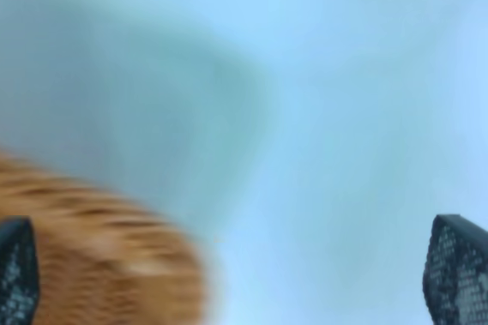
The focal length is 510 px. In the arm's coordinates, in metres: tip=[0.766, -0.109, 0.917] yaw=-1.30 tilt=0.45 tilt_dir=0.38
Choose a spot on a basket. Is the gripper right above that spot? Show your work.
Basket: pixel (69, 257)
Where the gripper would land: (236, 192)
Gap right in the picture ≈ -0.094 m
Gap up in the picture ≈ -0.034 m
Picture right, in the arm's axes = (cos(yaw), sin(yaw)) = (cos(-1.30), sin(-1.30)) = (0.267, -0.964)
Picture up, in the arm's axes = (-sin(yaw), cos(yaw)) = (0.964, 0.267)
Move = gap right * picture right + gap up * picture up = -0.094 * (0.267, -0.964) + (-0.034) * (0.964, 0.267) = (-0.058, 0.082) m
New position = tip + move = (0.766, -0.109) + (-0.058, 0.082) = (0.708, -0.027) m
Length of the move = sqrt((-0.058)^2 + 0.082^2) = 0.100 m
Lined up (within 0.02 m)? 0.100 >= 0.02, so no
